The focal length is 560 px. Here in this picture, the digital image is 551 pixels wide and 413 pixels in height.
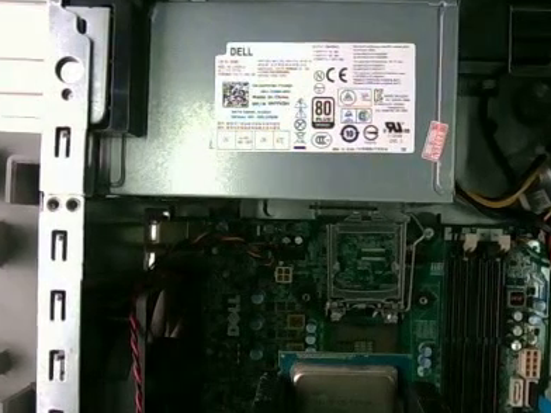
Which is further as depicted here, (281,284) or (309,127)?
(281,284)

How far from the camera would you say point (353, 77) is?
0.215 m

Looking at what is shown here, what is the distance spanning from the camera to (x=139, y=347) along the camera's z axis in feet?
0.719

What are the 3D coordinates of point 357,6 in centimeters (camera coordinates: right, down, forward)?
(3.2, -7.7, 21.6)

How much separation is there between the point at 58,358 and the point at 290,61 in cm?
14.2

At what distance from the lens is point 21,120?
398mm

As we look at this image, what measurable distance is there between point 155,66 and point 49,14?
0.041 metres

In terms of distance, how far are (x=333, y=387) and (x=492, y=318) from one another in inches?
8.62

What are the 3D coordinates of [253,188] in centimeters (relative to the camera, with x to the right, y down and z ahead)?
(-0.8, -0.7, 21.8)

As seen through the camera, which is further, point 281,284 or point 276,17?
point 281,284

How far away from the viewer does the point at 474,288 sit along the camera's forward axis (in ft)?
1.118

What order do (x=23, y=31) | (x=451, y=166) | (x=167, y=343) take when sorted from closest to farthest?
(x=451, y=166) → (x=167, y=343) → (x=23, y=31)

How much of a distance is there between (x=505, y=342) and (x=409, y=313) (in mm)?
62

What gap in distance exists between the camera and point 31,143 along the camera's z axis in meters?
0.390

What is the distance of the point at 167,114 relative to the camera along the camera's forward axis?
0.731 ft

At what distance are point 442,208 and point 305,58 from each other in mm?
180

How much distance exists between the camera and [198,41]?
222 mm

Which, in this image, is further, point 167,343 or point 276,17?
point 167,343

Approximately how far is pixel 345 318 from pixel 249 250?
0.075 metres

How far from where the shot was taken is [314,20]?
217mm

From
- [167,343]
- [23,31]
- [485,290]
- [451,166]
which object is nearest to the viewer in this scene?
[451,166]

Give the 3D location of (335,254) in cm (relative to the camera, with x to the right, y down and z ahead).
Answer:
(3.8, 3.1, 35.0)

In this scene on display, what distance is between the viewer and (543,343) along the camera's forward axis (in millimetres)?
336
